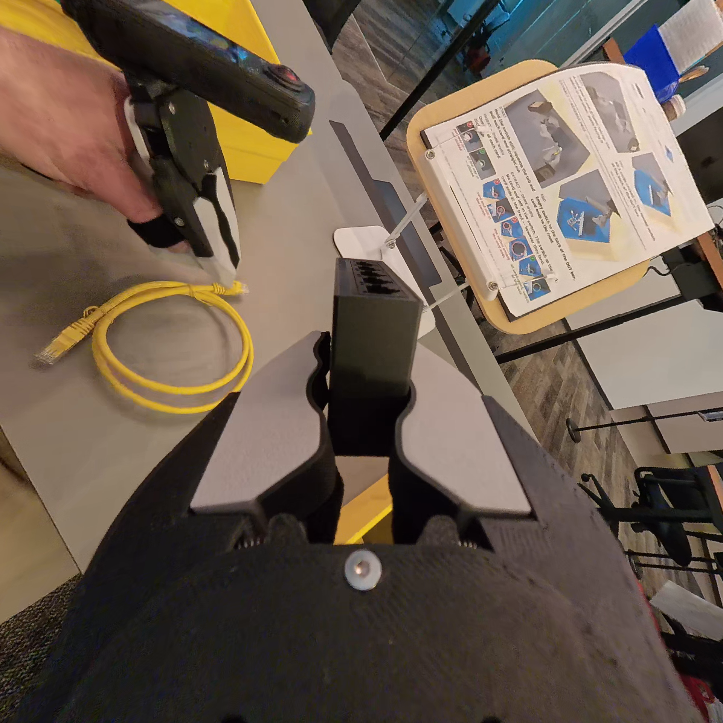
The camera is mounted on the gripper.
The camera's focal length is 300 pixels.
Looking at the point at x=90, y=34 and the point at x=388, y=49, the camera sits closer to the point at x=90, y=34.
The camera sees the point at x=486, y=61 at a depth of 195 in.
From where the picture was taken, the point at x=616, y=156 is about 16 in away.
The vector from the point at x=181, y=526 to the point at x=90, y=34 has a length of 10 in.
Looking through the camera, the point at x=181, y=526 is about 2 in away.
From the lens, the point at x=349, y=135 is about 25 in away.
